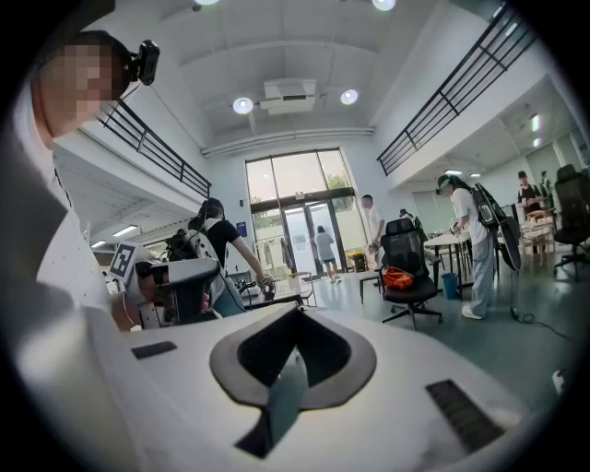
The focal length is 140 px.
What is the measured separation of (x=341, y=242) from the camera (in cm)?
429.9

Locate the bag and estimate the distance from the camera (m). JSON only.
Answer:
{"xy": [398, 277], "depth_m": 1.231}

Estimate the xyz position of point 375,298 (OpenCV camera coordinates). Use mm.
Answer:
(1348, 1107, 2007)

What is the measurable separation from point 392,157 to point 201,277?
553.9 centimetres

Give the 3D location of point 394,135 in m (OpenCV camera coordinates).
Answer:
(3.179, -3.118, 3.353)

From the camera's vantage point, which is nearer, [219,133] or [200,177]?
[200,177]

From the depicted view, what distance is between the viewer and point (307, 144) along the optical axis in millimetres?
4433

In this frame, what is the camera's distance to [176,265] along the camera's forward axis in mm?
163

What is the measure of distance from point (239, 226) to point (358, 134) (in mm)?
5325

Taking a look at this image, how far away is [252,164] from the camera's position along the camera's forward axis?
4585 mm

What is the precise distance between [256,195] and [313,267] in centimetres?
294.9

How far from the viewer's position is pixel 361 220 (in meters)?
4.42

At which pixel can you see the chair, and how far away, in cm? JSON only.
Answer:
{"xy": [407, 253], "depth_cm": 136.0}

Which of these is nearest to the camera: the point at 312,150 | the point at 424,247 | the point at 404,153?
the point at 424,247

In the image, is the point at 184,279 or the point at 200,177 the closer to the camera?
the point at 184,279

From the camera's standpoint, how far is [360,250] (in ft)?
14.07

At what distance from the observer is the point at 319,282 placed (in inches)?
150.40

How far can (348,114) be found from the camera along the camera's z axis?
4534mm

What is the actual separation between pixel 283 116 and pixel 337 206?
12.843 feet
